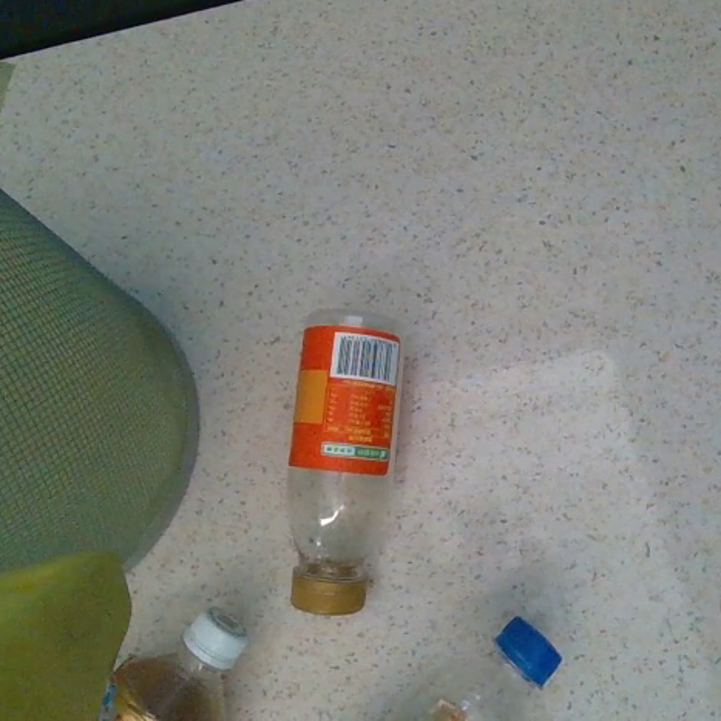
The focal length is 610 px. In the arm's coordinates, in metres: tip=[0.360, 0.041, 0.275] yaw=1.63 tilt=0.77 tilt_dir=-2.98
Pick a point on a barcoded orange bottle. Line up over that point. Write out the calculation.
Barcoded orange bottle: pixel (345, 423)
Spot straight below the gripper: (465, 556)
Error right in the picture ~ -0.058 m
Error up in the picture ~ 0.066 m
Picture right, in the arm's axes = (cos(yaw), sin(yaw)) = (cos(1.63), sin(1.63)) = (-0.059, 0.998)
Picture up, in the arm's axes = (-sin(yaw), cos(yaw)) = (-0.998, -0.059)
Move = error right * picture right + error up * picture up = -0.058 * (-0.059, 0.998) + 0.066 * (-0.998, -0.059) = (-0.062, -0.062) m
Target = tip + move = (0.360, 0.041) + (-0.062, -0.062) = (0.298, -0.021) m
Distance to move = sqrt((-0.062)**2 + (-0.062)**2) = 0.088 m
Lined up to begin with (within 0.02 m)? 0.088 >= 0.02, so no
